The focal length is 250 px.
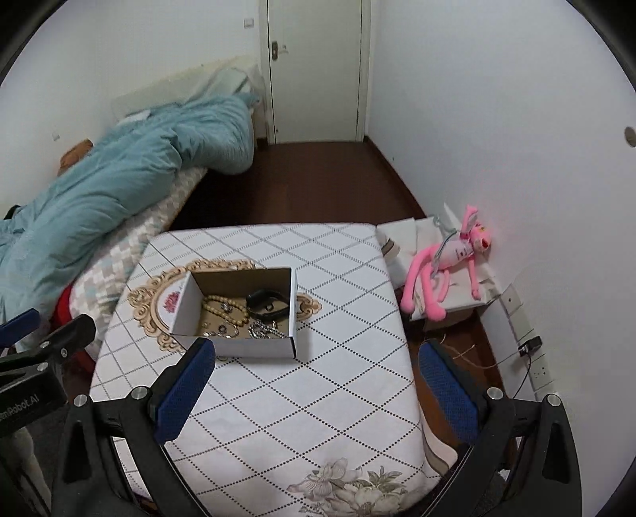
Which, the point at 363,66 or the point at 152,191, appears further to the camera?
the point at 363,66

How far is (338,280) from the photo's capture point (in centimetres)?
44.9

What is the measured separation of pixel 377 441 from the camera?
10.29 inches

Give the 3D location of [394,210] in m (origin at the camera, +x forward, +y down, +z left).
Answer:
(1.377, -0.352, -0.463)

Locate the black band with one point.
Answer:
(267, 304)

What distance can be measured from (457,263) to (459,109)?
623 millimetres

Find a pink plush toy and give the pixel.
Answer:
(445, 259)

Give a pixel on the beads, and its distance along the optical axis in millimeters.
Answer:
[223, 304], 407 millimeters

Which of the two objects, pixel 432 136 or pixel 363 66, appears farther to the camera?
pixel 363 66

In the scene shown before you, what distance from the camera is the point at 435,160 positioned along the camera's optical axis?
0.988 m

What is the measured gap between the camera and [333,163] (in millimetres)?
1799

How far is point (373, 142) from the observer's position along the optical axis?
196.0cm

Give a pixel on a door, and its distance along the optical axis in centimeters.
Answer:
(313, 67), 157.9 centimeters

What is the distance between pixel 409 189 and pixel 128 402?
156.3cm

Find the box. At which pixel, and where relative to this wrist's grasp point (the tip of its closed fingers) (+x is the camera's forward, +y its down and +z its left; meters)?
(254,346), offset (0.183, 0.065, 0.084)

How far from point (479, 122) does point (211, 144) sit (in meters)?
1.029

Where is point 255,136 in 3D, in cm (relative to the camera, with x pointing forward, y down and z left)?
(206.5, -128.9, 58.5)

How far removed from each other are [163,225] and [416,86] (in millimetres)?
1365

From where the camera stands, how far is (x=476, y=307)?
2.593 feet

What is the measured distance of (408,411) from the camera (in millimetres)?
287

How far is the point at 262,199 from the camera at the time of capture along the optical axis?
1442 millimetres

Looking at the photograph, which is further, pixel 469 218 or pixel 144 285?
pixel 469 218

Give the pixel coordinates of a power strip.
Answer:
(531, 344)
